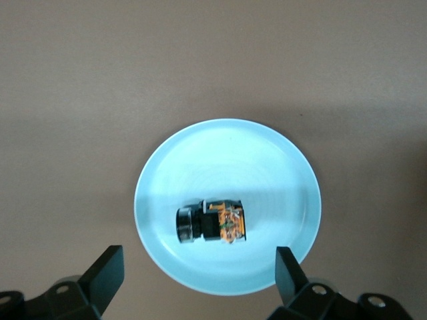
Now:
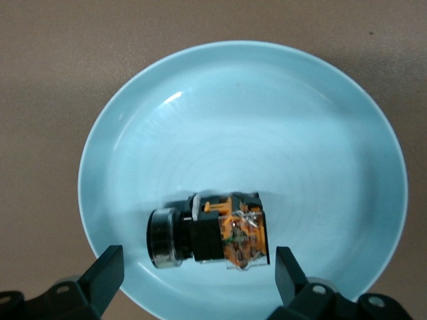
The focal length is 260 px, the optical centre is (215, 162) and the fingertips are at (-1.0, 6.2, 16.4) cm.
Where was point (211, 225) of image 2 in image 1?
[213, 216]
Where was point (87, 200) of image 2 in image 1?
[139, 203]
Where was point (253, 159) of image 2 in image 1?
[238, 180]
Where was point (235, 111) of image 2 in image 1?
[228, 152]
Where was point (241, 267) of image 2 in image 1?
[230, 242]
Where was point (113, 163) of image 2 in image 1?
[154, 180]
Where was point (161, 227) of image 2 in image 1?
[184, 218]
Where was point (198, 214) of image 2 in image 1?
[206, 210]
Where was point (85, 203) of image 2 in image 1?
[137, 205]
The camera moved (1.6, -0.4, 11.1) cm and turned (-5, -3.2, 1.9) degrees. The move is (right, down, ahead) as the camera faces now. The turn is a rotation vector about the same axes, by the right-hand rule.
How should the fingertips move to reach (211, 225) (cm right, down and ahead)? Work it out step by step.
Same point in image 1: (213, 216)
Lens distortion: small
Without the rotation = (213, 216) rotated by (5, 3.2, -1.9) degrees = (229, 193)
Disparity in y = 193 - 225 = -32 px
Pixels from centre = 193 - 162 = 31 px
Depth = (focal length × move down - pixels from centre × move ahead) / disparity = (260 × (-0.4) - 31 × 11.1) / (-32) = (-104 - 344.1) / (-32) = -448.1 / (-32) = 14.0 cm
Right of the camera = (x - centre x) × depth / focal length = (211 - 215) × 14.0 / 260 = -0.2 cm
Down from the camera = (y - centre y) × depth / focal length = (225 - 162) × 14.0 / 260 = 3.4 cm
From the fingertips = (right, down, depth) - fingertips = (-0.2, 3.4, 14.0) - (-1.0, 6.2, 16.4) = (0.8, -2.8, -2.4) cm
Between the fingers? no
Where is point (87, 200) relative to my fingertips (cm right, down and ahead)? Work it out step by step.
Same point in image 1: (139, 203)
Lens distortion: small
Without the rotation = (139, 203) rotated by (5, 3.2, -1.9) degrees = (156, 182)
Disparity in x = 156 - 87 = 69 px
Pixels from centre = 156 - 215 = -59 px
Depth = (focal length × move right - pixels from centre × move ahead) / disparity = (260 × 1.6 - (-59) × 11.1) / 69 = (416 - (-654.9)) / 69 = 1070.9 / 69 = 15.5 cm
Right of the camera = (x - centre x) × depth / focal length = (87 - 215) × 15.5 / 260 = -7.6 cm
Down from the camera = (y - centre y) × depth / focal length = (200 - 162) × 15.5 / 260 = 2.3 cm
From the fingertips = (right, down, depth) - fingertips = (-7.6, 2.3, 15.5) - (-1.0, 6.2, 16.4) = (-6.6, -3.9, -0.9) cm
Between the fingers? no
